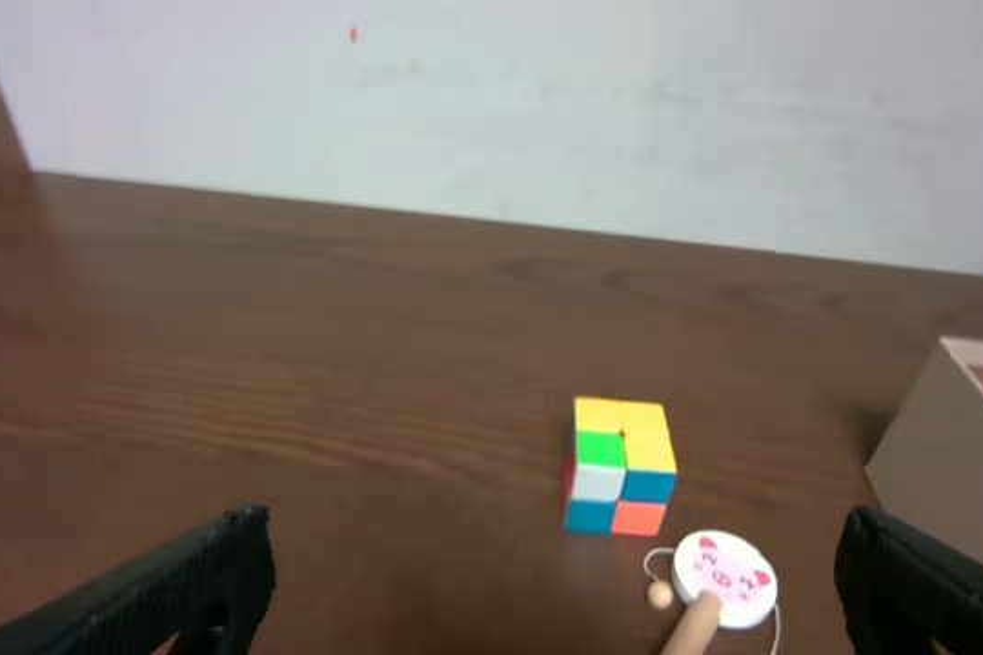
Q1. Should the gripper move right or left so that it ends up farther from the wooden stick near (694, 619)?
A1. left

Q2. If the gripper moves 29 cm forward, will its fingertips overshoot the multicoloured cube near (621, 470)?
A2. yes

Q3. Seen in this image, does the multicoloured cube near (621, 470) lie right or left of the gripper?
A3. right

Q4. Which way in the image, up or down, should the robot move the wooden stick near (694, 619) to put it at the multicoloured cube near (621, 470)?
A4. up

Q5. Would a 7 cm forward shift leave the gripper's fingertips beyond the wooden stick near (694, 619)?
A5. no

